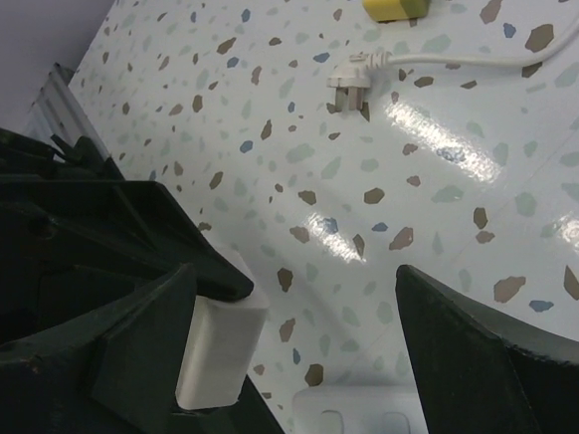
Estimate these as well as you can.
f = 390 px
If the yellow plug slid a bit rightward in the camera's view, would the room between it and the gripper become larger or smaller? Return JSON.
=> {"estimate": "larger"}
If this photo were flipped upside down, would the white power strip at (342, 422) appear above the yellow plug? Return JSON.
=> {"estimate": "yes"}
